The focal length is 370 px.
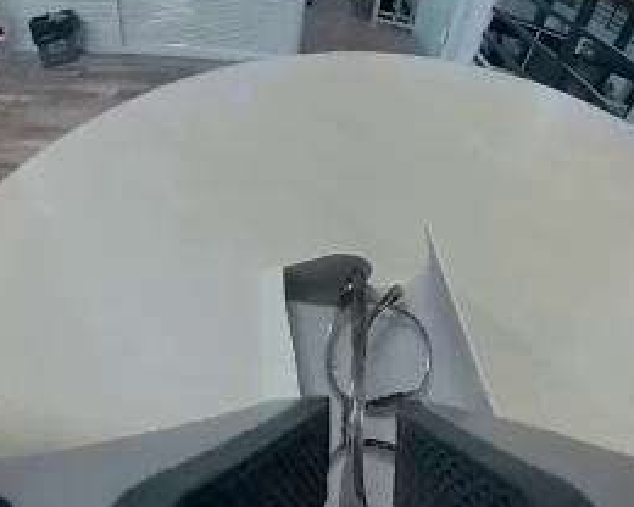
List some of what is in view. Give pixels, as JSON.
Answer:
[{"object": "open glasses case", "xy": [437, 327]}]

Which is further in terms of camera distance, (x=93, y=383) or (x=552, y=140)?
(x=552, y=140)

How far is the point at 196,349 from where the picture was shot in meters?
0.165

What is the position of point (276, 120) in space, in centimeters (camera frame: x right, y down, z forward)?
(-3.5, -11.0, 29.5)

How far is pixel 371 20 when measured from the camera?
110.14 inches

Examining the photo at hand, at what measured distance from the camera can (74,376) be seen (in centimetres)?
14.8

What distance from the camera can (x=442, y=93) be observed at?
37.7cm

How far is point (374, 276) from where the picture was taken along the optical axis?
0.199 meters

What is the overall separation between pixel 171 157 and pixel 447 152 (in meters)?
0.220

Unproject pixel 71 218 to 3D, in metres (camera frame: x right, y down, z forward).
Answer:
(-0.148, -0.019, 0.205)

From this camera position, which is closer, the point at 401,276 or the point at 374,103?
the point at 401,276

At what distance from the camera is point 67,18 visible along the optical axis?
5.662 feet

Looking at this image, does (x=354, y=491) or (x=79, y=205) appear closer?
(x=354, y=491)

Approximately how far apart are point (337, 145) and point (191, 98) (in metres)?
0.139

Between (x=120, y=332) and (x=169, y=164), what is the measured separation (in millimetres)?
127

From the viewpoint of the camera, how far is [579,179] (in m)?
0.299

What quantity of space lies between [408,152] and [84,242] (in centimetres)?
23.9

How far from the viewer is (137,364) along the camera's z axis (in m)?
0.156
